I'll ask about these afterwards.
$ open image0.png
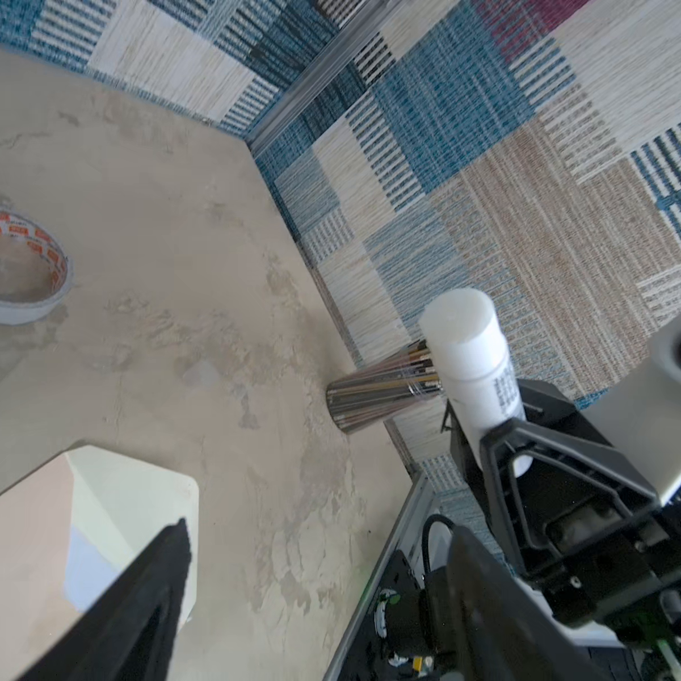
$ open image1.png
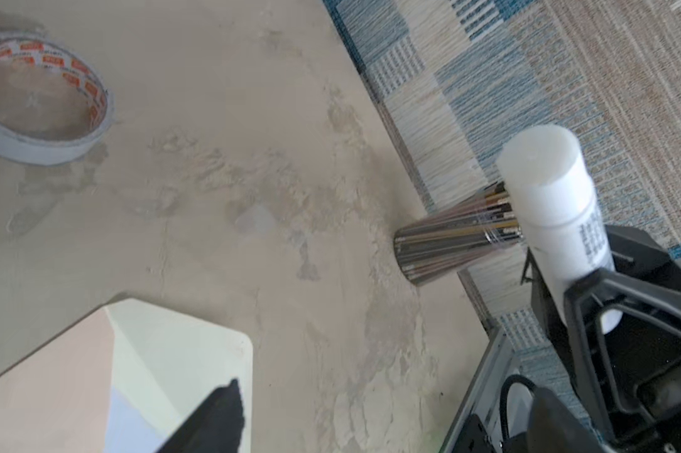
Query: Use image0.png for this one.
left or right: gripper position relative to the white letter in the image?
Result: right
